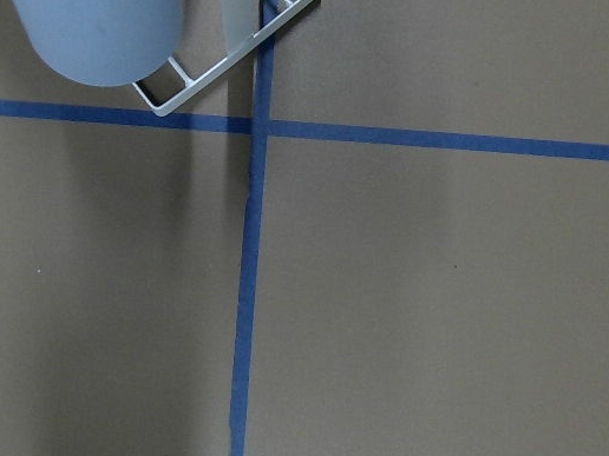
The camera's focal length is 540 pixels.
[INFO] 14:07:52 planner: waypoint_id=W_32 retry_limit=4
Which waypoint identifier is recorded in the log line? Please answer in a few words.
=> Waypoint W_32
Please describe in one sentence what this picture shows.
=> The picture shows a grey-brown surface marked with crossing blue lines, with a pale blue, cup-like object and part of a light-coloured frame at the upper left.
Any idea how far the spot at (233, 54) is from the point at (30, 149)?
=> 13.7 centimetres
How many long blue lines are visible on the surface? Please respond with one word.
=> Two
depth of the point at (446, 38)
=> 35.2 centimetres
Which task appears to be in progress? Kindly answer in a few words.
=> Possibly handling a cup near a rack
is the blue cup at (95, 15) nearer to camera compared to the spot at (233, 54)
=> Yes
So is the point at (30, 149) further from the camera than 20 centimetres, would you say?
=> Yes
